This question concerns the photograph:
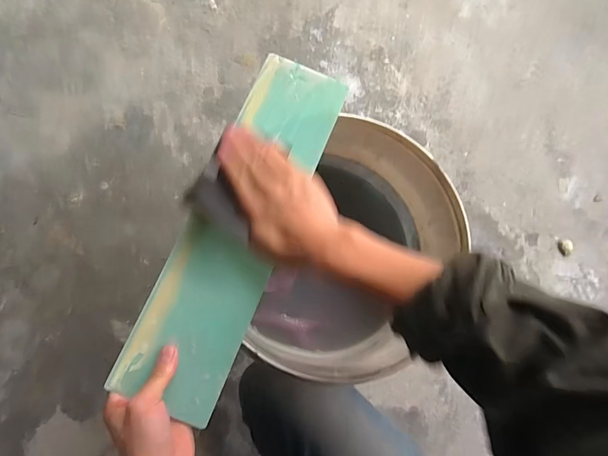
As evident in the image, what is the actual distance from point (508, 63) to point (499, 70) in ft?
0.096

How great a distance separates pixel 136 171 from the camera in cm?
74.3

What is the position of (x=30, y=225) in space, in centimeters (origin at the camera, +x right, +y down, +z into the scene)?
(-54.2, -0.5, 68.8)

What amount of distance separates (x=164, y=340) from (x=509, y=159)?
2.763ft

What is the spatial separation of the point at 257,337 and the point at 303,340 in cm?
6.6

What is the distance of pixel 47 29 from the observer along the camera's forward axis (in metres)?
0.757

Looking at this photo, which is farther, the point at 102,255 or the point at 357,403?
the point at 102,255

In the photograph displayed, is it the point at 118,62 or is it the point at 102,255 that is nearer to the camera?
the point at 102,255

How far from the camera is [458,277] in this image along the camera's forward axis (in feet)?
0.982

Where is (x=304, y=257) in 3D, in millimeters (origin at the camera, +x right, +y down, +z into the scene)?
(-1, 27, 347)

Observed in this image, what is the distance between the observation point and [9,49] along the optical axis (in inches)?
28.93

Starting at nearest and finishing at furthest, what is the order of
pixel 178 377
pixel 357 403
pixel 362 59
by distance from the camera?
pixel 178 377, pixel 357 403, pixel 362 59

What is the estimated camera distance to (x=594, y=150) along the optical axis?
3.010 feet

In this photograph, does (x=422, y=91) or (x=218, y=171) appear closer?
(x=218, y=171)

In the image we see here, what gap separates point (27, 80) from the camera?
0.734m

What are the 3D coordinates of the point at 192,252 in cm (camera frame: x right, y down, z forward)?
(-11.5, 2.5, 37.2)

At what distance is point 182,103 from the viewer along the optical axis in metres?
0.781

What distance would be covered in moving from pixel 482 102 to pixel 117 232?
847 mm

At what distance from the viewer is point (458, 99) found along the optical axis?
88.4 cm

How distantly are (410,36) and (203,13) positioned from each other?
48.0 cm

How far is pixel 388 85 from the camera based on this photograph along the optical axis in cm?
86.9

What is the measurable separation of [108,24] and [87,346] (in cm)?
68.3

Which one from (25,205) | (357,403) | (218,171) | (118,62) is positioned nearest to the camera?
(218,171)
